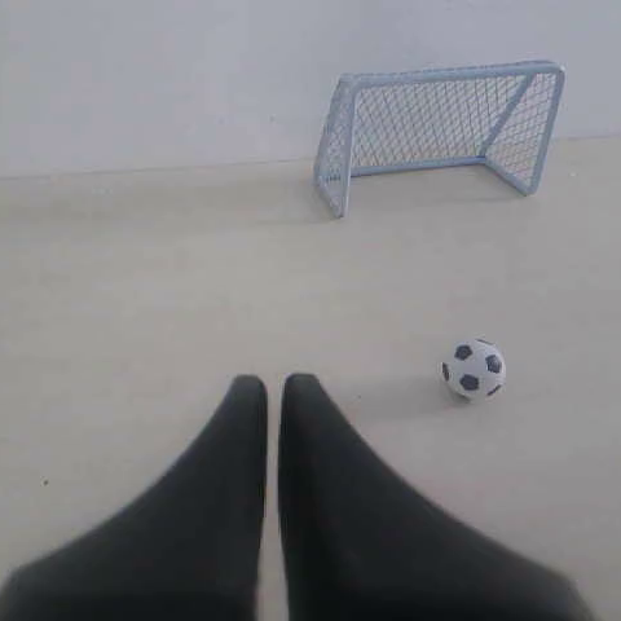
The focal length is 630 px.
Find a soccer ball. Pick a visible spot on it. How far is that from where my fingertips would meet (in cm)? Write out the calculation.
Where the fingertips would meet: at (284, 451), depth ≈ 12.0 cm
Soccer ball: at (475, 369), depth ≈ 36.4 cm
Forward = object depth − fingertip depth = 36.4 − 12.0 = 24.4 cm
Right of the fingertips ≈ 11.2 cm
Down from the fingertips ≈ 1.8 cm
Distance = √(forward² + right² + down²) = √(24.4² + 11.2² + 1.8²) = 26.9 cm
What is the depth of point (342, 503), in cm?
7.3
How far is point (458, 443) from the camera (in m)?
0.36
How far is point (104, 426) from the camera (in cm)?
36.4
